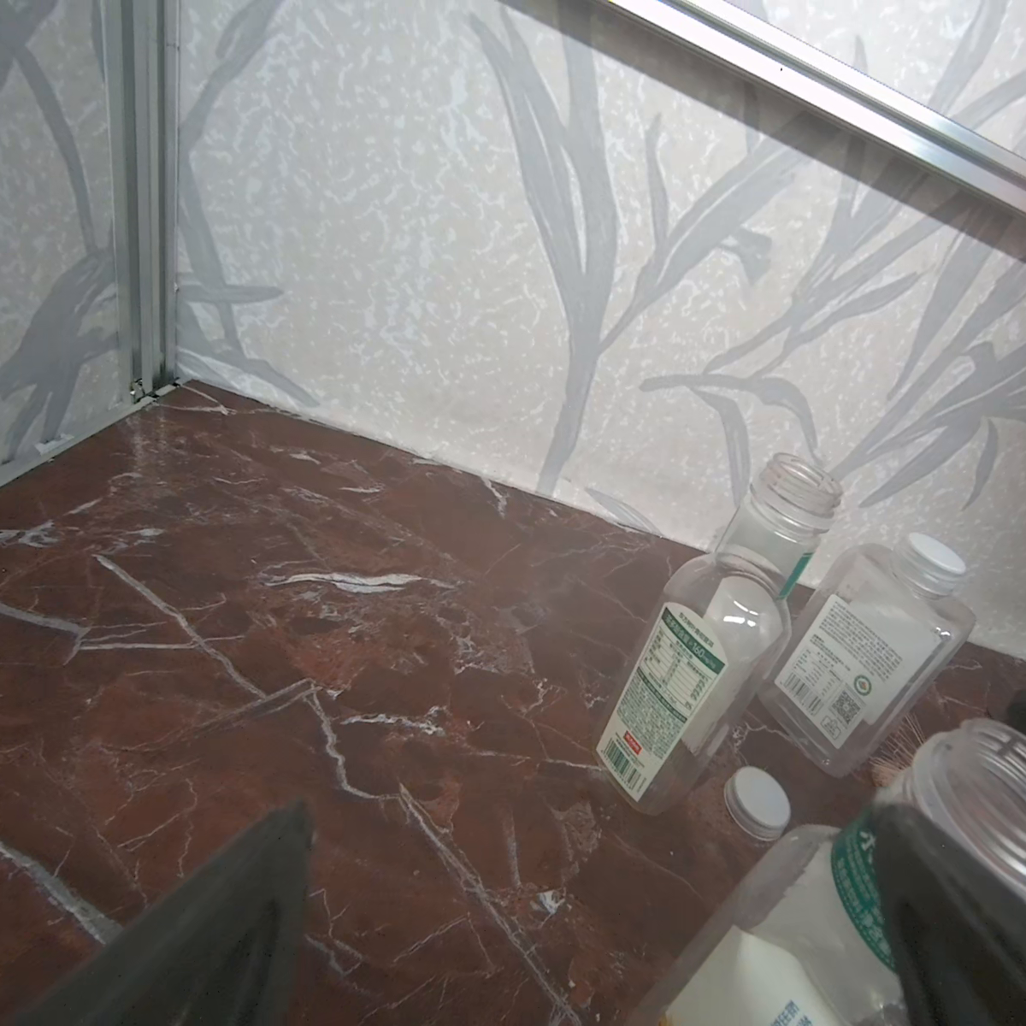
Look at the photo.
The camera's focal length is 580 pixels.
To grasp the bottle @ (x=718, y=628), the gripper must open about 0.06 m.
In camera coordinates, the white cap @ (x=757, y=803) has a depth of 0.36 m.
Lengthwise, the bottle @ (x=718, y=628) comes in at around 0.20 m.
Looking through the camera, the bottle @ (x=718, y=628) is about 0.28 m away.
